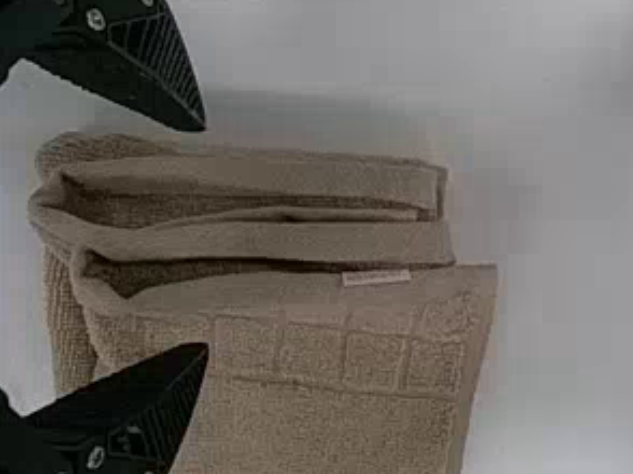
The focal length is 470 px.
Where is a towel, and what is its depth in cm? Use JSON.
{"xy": [354, 436], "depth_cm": 22.5}
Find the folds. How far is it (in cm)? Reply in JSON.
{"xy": [278, 238], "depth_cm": 19.4}
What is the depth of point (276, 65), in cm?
22.1
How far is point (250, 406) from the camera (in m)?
0.220
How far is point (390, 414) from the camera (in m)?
0.225
